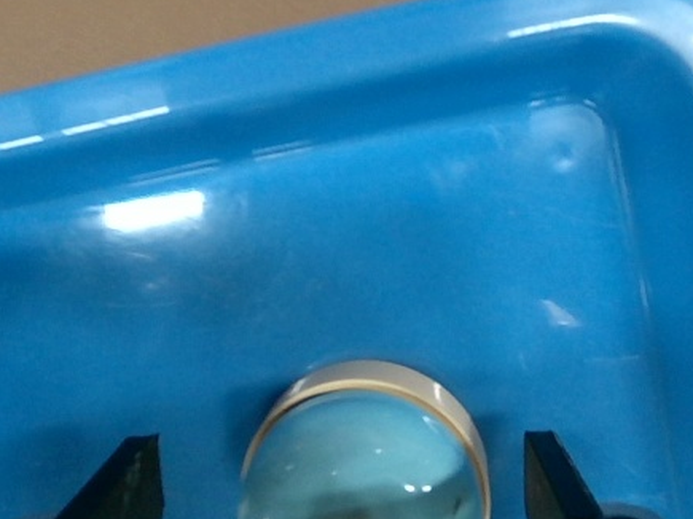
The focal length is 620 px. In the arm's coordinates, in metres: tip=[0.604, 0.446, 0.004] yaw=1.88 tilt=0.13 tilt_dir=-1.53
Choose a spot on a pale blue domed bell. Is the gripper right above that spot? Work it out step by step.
Pale blue domed bell: pixel (364, 489)
Going straight down, the gripper lands at: (342, 444)
Gap right in the image ≈ 0.010 m
Gap up in the image ≈ 0.004 m
Image right, in the arm's axes = (cos(yaw), sin(yaw)) = (cos(1.88), sin(1.88)) = (-0.304, 0.953)
Image up, in the arm's axes = (-sin(yaw), cos(yaw)) = (-0.953, -0.304)
Move = gap right × image right + gap up × image up = 0.010 × (-0.304, 0.953) + 0.004 × (-0.953, -0.304) = (-0.007, 0.008) m
Target = tip + move = (0.604, 0.446) + (-0.007, 0.008) = (0.597, 0.454) m
Length of the move = √((-0.007)² + 0.008²) = 0.011 m
Lined up (within 0.02 m)? 0.011 < 0.02, so yes
